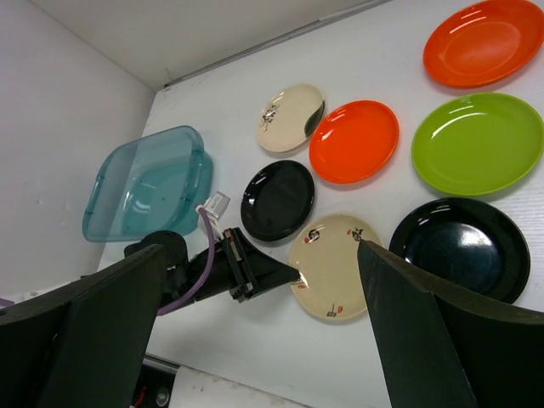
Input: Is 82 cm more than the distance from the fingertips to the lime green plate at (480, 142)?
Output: yep
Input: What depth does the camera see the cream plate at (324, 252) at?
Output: about 50.8 cm
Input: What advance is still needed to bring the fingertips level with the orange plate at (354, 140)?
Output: about 35.2 cm
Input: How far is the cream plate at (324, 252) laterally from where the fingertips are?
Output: right: 8.2 cm
